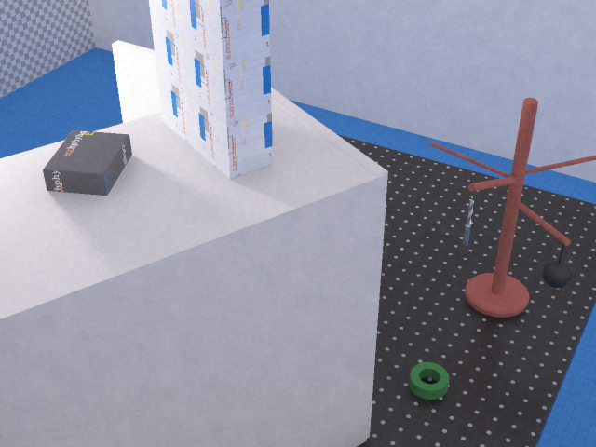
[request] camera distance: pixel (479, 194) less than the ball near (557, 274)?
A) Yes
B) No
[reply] B
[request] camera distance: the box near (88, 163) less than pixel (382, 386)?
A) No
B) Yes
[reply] B
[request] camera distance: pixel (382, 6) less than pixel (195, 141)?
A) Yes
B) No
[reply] B
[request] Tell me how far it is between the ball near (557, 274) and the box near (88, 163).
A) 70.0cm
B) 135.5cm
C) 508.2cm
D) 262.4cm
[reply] A
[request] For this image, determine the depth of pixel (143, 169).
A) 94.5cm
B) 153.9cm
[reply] A
